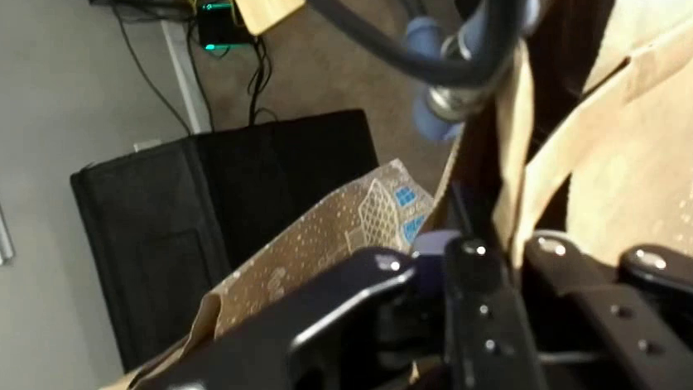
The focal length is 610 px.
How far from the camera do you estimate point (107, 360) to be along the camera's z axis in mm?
1835

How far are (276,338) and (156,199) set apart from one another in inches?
58.11

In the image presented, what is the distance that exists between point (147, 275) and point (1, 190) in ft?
1.661

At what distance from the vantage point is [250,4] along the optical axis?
36.21 inches

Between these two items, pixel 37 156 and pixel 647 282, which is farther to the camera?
pixel 37 156

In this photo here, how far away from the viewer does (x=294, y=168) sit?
5.271 feet

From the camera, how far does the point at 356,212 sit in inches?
24.78

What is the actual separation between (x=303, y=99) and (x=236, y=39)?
345 mm

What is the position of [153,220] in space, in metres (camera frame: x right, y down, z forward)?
(-0.478, 0.063, 1.535)

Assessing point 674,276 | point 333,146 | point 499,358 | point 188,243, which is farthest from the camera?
point 333,146

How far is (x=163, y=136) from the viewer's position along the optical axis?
2.171 meters

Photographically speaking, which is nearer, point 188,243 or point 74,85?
point 188,243

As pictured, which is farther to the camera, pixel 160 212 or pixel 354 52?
pixel 354 52

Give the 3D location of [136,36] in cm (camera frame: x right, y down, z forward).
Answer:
(-74.4, -56.2, 216.8)

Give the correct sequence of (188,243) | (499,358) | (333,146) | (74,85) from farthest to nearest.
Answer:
(74,85)
(333,146)
(188,243)
(499,358)

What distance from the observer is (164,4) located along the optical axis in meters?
2.084

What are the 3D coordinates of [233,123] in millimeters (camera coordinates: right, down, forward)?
(-418, -267, 2274)

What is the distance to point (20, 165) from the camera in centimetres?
176.8

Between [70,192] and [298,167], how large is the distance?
744 millimetres

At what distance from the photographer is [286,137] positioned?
160.4 centimetres

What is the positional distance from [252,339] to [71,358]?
187.5cm

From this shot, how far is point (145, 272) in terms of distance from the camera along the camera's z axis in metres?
1.598

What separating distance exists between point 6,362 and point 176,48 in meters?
1.214
